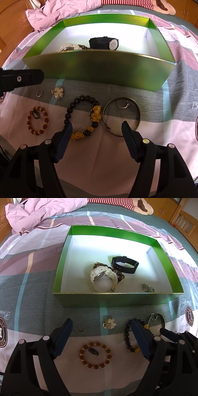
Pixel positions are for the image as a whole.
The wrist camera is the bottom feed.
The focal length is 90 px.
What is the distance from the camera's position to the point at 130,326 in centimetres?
18.6

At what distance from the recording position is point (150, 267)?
0.264 meters

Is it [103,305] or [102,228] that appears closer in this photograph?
[103,305]

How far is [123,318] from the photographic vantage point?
19.2cm

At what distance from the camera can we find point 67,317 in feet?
0.581

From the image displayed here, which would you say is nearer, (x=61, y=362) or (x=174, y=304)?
(x=61, y=362)

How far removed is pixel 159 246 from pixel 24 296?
1.348 ft

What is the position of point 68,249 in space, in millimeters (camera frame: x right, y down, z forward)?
(-74, -115, 195)

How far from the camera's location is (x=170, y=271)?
0.197m

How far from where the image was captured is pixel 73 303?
0.523ft

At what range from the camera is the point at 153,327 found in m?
0.192

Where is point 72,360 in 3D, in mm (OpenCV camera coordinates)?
(-51, 123, 146)

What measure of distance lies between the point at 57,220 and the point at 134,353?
0.599m

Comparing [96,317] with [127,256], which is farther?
[127,256]

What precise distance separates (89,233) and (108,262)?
0.104 metres

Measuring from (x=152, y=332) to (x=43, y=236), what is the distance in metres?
0.479

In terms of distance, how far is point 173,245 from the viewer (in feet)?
1.244

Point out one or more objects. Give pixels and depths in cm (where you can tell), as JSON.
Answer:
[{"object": "black watch", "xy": [125, 265]}, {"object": "bedspread", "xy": [25, 289], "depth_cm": 18.3}, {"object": "white watch", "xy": [103, 278], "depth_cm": 22.1}, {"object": "green box", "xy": [116, 298], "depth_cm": 14.5}]
